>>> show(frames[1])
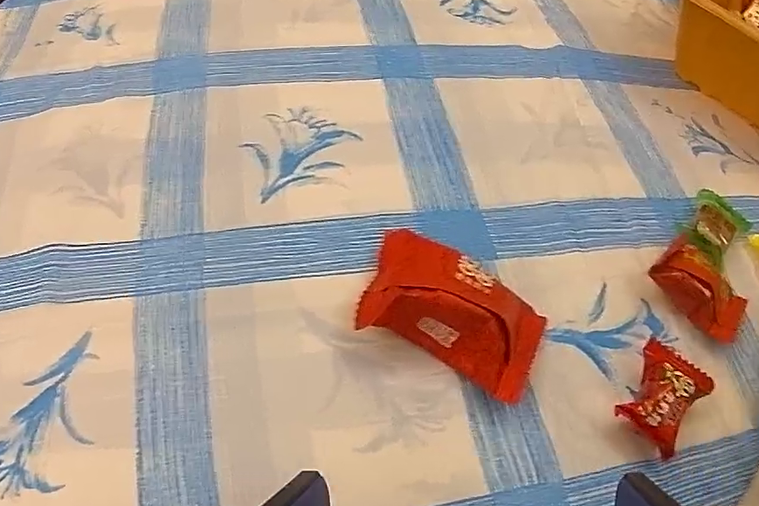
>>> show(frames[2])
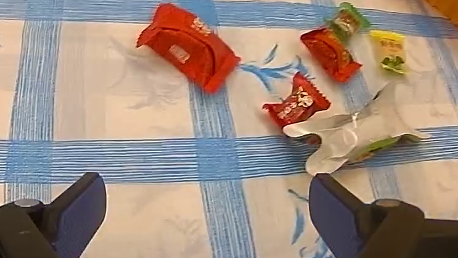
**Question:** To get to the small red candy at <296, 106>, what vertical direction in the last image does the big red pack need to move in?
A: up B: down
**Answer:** B

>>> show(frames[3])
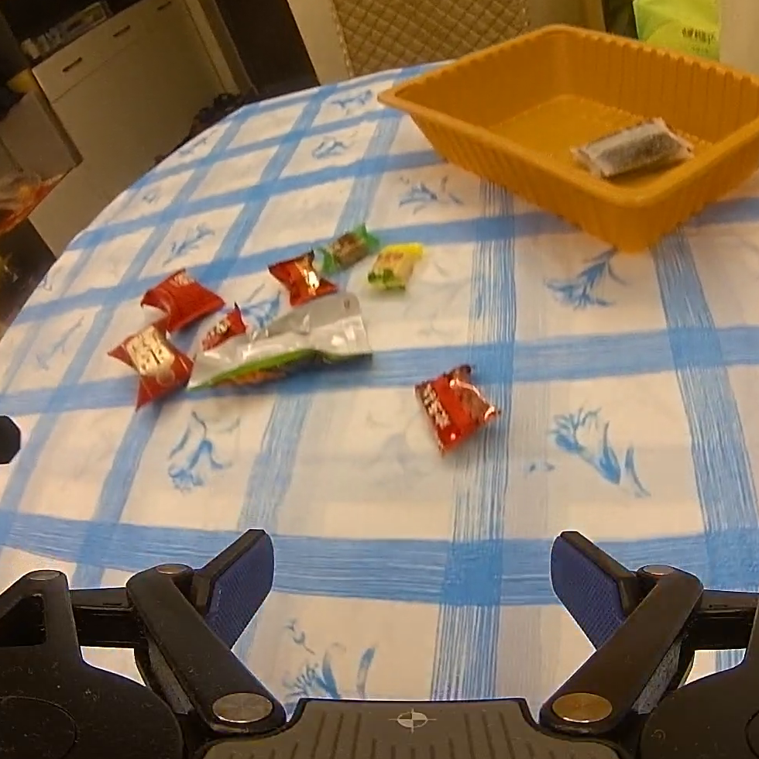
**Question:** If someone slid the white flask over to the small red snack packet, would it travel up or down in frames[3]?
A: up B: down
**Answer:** B

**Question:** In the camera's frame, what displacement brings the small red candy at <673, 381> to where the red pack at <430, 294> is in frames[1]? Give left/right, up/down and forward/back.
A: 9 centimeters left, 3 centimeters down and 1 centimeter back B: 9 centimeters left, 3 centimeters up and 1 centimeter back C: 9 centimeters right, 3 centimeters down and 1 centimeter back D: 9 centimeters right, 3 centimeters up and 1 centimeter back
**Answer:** B

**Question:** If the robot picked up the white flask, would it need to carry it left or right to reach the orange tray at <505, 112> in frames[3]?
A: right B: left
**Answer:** B

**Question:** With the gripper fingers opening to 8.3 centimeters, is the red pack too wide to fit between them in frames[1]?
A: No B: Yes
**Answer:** A

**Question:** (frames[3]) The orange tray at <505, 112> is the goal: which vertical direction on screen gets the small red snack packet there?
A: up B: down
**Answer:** A

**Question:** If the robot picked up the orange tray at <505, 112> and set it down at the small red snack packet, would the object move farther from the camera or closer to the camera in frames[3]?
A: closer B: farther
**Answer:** A

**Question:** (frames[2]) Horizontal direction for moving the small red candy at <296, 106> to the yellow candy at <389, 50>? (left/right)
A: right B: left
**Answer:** A

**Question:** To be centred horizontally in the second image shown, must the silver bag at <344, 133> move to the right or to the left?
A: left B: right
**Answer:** A

